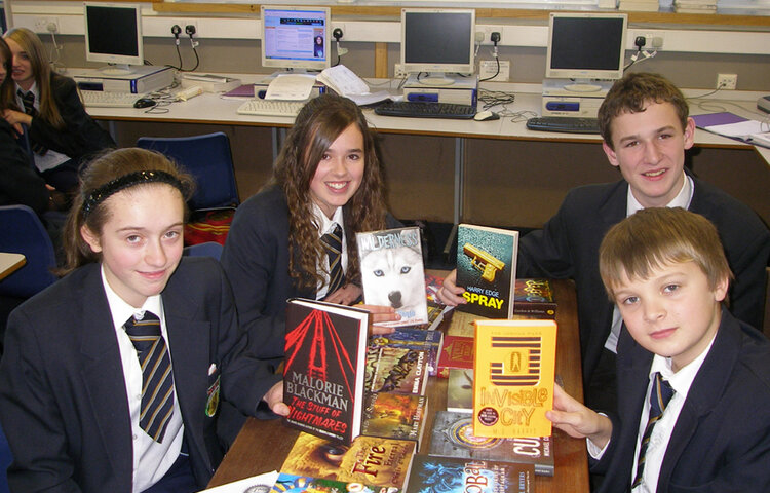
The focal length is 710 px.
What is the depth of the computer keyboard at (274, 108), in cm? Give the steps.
Opposite edges: (239, 106), (301, 109)
Actual span ~ 34.6 cm
Span in the image = sqrt((301 - 239)**2 + (109 - 106)**2) = 62 px
Depth = focal length * actual span / span in the image = 710 * 34.6 / 62 = 396.2 cm
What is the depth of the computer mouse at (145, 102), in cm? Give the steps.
Opposite edges: (133, 104), (156, 102)
Actual span ~ 13.5 cm
Span in the image = sqrt((156 - 133)**2 + (104 - 102)**2) = 23 px
Depth = focal length * actual span / span in the image = 710 * 13.5 / 23 = 416.7 cm
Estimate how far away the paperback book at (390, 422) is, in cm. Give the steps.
Opposite edges: (362, 414), (425, 422)
Actual span ~ 12.4 cm
Span in the image = sqrt((425 - 362)**2 + (422 - 414)**2) = 64 px
Depth = focal length * actual span / span in the image = 710 * 12.4 / 64 = 137.6 cm
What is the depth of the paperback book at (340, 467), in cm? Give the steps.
Opposite edges: (291, 448), (410, 468)
Actual span ~ 21.9 cm
Span in the image = sqrt((410 - 291)**2 + (468 - 448)**2) = 121 px
Depth = focal length * actual span / span in the image = 710 * 21.9 / 121 = 128.5 cm
